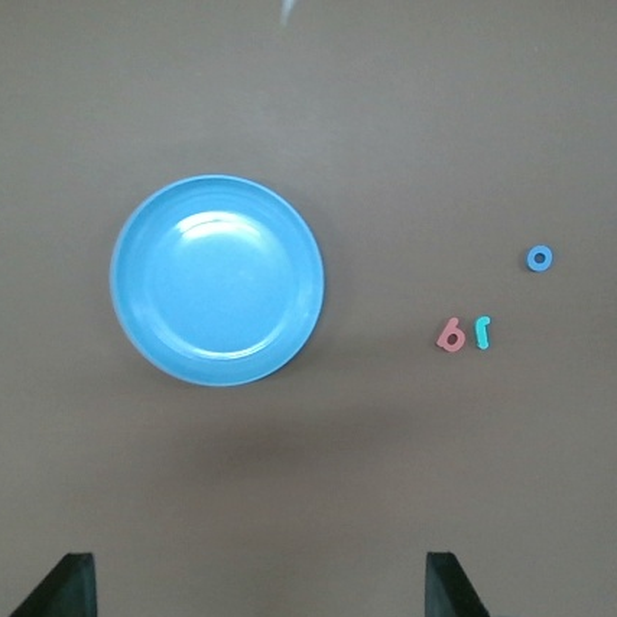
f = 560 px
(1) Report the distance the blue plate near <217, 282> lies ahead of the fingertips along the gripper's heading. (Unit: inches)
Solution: The blue plate near <217, 282> is 15.3in ahead.
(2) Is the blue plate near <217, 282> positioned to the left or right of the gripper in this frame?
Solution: left
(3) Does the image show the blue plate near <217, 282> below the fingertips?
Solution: No.
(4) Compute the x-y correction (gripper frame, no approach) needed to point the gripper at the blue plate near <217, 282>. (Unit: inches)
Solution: Go 2.7in to the left and 3.8in up.
